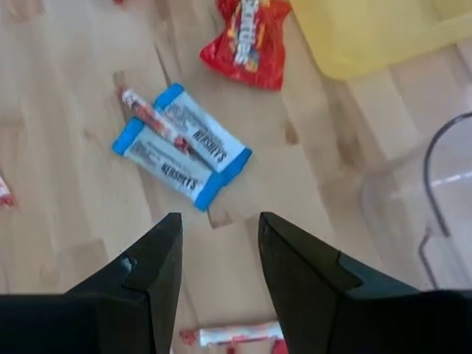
How far to the left or right of where the gripper is pointing is the red packet at pixel (244, 54) (m)?
Answer:
Taken left-right from the claw, the red packet at pixel (244, 54) is located 0.026 meters to the right.
Ignoring left-right and up-down, how far ahead of the fingers along the gripper's axis is the red packet at pixel (244, 54) (m)?
Answer:
In the pointing direction, the distance still to close between the jaws and the red packet at pixel (244, 54) is 0.178 meters.
How far away is the yellow bin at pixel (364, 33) from the hand's fingertips (m)?
Answer:
The yellow bin lies roughly 0.241 meters from the fingertips.
